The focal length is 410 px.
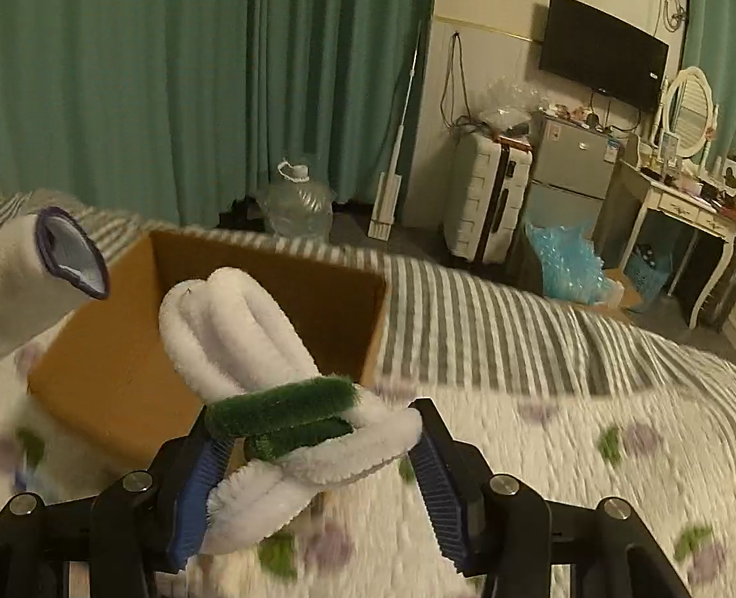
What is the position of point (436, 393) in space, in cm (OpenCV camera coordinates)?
(6.4, 8.6, 36.4)

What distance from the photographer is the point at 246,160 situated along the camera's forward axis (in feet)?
6.797

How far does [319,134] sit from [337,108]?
0.170 meters

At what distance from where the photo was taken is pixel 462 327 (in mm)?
438

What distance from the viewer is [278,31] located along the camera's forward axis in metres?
1.706

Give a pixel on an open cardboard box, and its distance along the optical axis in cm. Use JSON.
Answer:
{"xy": [123, 357], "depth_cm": 31.2}

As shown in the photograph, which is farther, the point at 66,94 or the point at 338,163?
the point at 338,163

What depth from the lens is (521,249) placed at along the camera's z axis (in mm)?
1683

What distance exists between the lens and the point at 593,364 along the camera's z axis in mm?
422

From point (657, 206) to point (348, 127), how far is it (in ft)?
5.267

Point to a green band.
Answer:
(282,407)

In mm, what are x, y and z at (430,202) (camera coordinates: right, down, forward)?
(346, -518, 2141)

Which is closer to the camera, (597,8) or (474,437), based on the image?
(474,437)

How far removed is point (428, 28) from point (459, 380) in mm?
1890

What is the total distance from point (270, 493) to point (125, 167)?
1.349 m

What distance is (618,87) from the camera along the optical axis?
157.1 centimetres

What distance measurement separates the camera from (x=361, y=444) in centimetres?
9.4

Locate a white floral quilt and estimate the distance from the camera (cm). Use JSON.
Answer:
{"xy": [579, 461], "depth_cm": 30.9}

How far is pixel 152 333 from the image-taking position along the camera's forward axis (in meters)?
0.355

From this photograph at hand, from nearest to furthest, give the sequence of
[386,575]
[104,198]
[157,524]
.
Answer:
[157,524] → [386,575] → [104,198]
